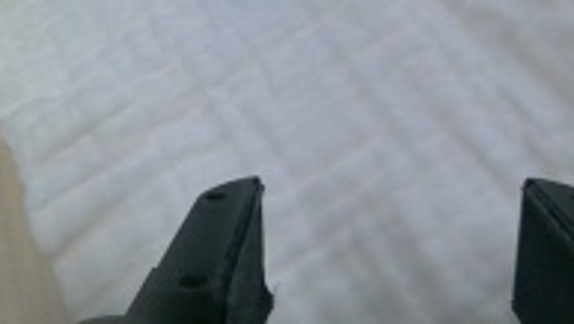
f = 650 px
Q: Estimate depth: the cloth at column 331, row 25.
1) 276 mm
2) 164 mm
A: 2
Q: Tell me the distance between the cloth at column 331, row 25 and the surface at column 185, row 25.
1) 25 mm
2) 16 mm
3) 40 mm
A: 3
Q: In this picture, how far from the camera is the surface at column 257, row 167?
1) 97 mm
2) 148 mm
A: 2
